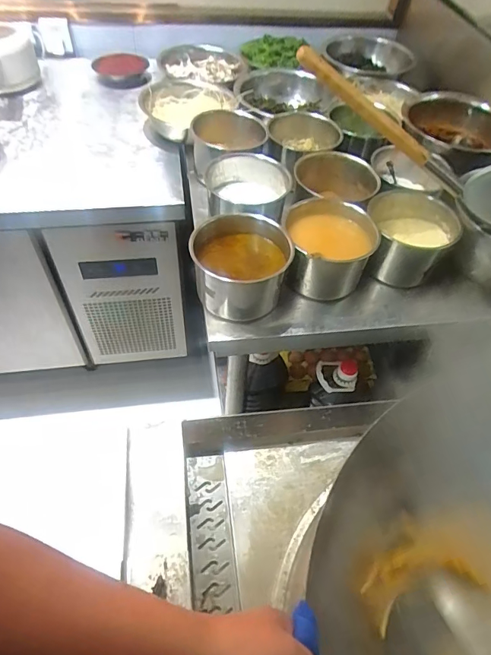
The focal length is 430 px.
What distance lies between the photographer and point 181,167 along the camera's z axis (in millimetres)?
1028

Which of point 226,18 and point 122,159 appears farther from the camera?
point 226,18

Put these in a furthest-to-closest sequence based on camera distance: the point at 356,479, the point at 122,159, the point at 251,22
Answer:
the point at 251,22
the point at 122,159
the point at 356,479

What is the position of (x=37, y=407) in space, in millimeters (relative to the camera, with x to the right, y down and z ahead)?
(-689, 266, 1437)

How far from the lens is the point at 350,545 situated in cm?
41.0

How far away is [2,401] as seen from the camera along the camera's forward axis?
4.675ft

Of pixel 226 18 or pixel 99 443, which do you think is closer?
pixel 226 18

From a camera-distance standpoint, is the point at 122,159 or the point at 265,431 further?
the point at 122,159

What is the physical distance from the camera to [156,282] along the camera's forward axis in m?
1.158

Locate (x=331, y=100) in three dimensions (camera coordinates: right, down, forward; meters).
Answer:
(0.245, -0.645, 1.231)

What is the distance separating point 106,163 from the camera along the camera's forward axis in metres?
1.055

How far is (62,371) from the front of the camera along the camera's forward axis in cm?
147.0

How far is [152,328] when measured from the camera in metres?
1.309

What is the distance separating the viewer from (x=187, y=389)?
1.671m

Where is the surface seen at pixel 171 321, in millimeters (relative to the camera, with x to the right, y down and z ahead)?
(-221, -19, 1294)

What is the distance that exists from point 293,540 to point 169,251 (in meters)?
0.732

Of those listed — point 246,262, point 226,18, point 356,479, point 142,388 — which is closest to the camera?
point 356,479

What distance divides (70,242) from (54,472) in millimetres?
853

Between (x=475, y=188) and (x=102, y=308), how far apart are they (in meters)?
0.955

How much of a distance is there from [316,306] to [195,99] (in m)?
0.755

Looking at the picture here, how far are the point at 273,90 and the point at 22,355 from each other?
105.3 centimetres

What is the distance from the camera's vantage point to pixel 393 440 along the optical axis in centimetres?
43.9

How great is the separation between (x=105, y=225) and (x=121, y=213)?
0.180 feet
